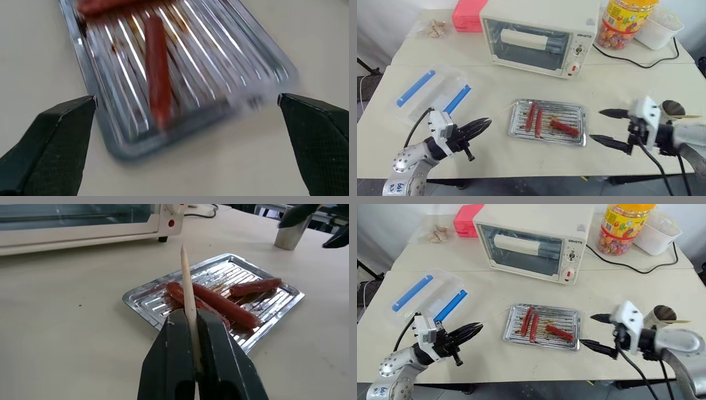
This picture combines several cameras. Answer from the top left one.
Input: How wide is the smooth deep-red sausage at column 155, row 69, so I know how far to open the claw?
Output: 1.6 centimeters
